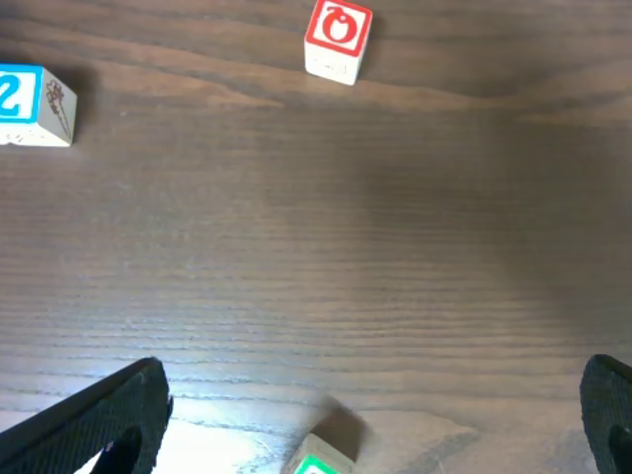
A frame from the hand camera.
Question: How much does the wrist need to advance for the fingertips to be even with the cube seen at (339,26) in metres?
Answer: 0.174 m

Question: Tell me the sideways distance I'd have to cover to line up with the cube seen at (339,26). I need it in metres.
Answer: left 0.017 m

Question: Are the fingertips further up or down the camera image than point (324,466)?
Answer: up

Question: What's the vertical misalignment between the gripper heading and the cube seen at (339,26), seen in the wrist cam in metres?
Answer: up 0.078 m

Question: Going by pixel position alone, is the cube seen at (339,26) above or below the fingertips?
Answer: above

